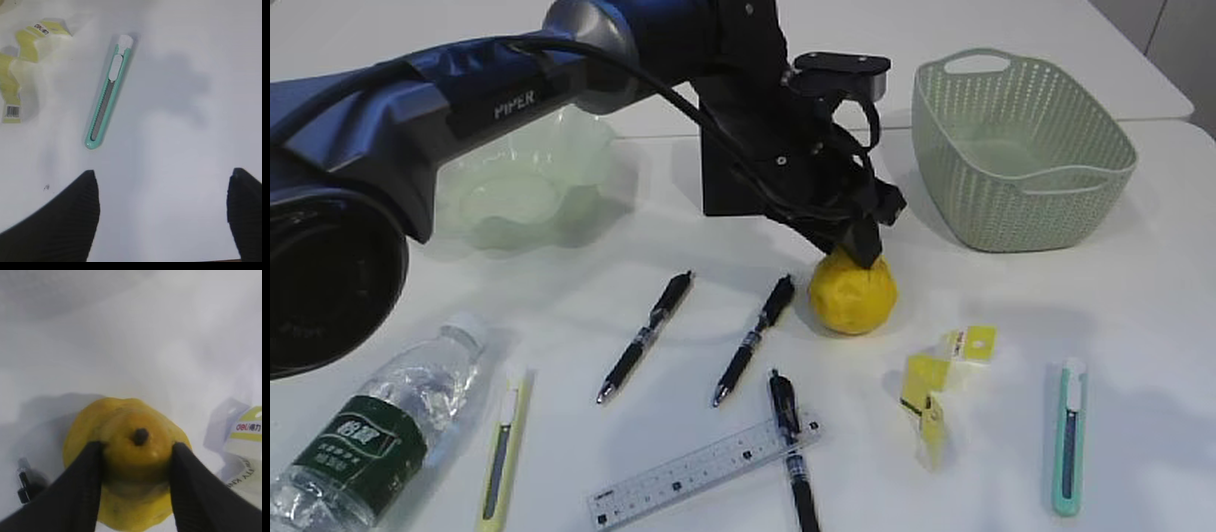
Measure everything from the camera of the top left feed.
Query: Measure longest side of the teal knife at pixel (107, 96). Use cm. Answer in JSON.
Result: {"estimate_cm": 13}
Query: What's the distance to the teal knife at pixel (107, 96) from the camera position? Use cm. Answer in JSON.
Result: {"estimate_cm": 28}
